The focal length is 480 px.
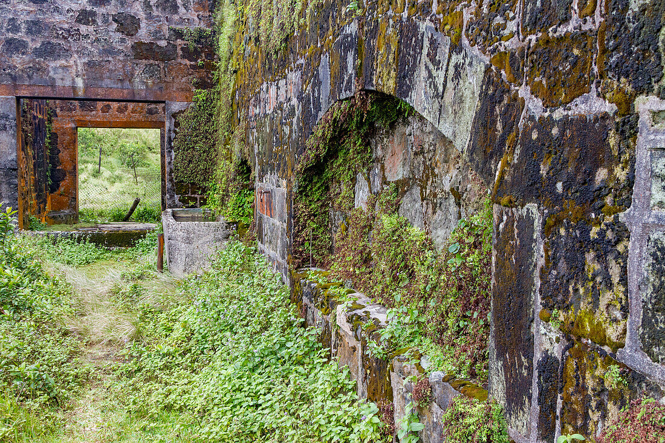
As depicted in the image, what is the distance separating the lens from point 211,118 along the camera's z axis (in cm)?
857

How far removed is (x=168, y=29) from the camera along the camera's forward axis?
8.20 metres

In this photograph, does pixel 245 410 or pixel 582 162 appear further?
pixel 245 410

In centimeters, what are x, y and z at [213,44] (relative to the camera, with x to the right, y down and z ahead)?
(-208, -311, 848)

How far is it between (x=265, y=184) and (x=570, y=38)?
407 centimetres

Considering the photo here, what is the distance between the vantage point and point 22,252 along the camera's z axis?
579 centimetres

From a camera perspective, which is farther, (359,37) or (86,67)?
(86,67)

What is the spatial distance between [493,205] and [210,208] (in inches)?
287

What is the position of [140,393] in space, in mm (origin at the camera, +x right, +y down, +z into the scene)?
(-1357, 1219, 3418)

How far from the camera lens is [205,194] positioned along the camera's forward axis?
28.5 feet

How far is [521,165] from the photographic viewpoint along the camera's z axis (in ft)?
4.45

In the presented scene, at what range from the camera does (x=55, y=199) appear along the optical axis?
12.9m

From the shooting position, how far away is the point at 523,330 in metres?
1.38

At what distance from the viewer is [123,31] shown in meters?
8.02

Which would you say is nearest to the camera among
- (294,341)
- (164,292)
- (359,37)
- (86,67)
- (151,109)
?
(359,37)

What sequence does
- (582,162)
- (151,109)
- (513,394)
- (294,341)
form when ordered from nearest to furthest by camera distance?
(582,162) → (513,394) → (294,341) → (151,109)

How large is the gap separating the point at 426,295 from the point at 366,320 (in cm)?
40

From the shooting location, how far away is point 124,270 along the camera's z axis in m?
6.74

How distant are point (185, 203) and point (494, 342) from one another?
304 inches

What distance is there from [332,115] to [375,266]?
3.30ft

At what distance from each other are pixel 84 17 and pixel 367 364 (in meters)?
8.00

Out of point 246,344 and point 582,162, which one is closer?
point 582,162

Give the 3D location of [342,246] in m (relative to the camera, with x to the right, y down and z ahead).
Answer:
(0.07, 0.18, 3.52)
